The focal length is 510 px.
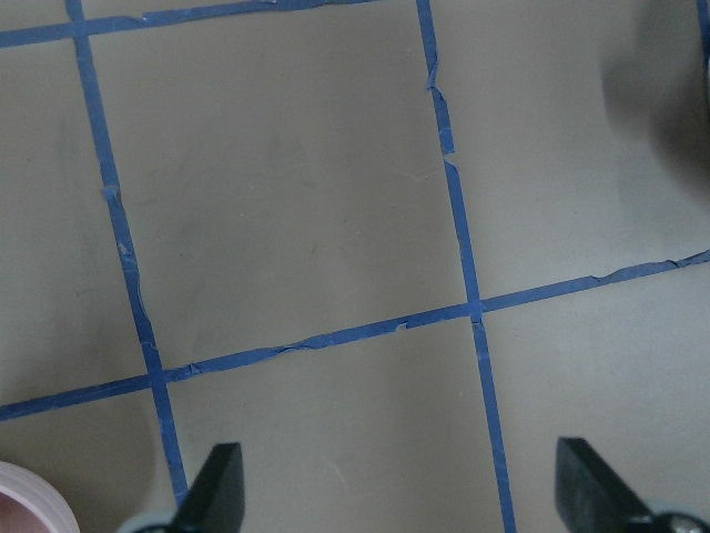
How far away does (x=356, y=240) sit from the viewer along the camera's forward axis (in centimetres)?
37.3

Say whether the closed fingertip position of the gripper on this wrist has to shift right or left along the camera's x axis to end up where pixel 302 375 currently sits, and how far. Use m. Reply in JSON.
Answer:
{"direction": "left", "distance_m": 0.054}

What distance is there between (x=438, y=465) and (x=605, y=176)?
0.854 ft

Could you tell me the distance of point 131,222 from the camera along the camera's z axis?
1.132ft

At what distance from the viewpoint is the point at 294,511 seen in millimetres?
375

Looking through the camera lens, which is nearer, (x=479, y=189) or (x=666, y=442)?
(x=479, y=189)

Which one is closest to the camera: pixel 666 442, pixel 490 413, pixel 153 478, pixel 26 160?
pixel 26 160

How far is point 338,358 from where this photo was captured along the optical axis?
0.375 metres

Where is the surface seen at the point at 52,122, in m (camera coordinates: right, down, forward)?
(-0.201, -0.092, 0.333)

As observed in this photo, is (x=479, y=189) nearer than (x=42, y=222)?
No

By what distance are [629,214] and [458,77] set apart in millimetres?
176

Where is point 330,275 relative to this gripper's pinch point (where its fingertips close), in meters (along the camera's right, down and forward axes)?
(-0.034, -0.051, 0.211)

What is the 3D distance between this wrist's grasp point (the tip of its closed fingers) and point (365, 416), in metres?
0.227

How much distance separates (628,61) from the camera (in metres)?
0.401

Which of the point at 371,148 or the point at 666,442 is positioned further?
the point at 666,442

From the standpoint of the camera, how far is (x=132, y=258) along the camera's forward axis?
347 mm

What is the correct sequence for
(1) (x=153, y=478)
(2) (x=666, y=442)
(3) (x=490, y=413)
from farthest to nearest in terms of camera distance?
1. (2) (x=666, y=442)
2. (3) (x=490, y=413)
3. (1) (x=153, y=478)

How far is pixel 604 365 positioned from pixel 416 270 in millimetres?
176

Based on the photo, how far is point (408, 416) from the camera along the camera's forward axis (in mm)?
386

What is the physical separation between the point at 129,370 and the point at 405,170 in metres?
0.239

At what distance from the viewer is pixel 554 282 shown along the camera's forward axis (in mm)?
401

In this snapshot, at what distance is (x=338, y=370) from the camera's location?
37.5 centimetres

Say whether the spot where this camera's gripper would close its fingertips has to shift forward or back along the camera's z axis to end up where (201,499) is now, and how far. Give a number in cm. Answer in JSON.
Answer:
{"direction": "back", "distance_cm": 4.5}

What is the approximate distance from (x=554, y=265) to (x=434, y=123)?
14.4cm

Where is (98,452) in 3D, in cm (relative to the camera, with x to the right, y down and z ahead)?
(-18.0, 13.0, 35.0)

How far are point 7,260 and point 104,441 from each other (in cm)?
13.7

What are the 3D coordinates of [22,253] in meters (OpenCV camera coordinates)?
(-0.222, -0.006, 0.334)
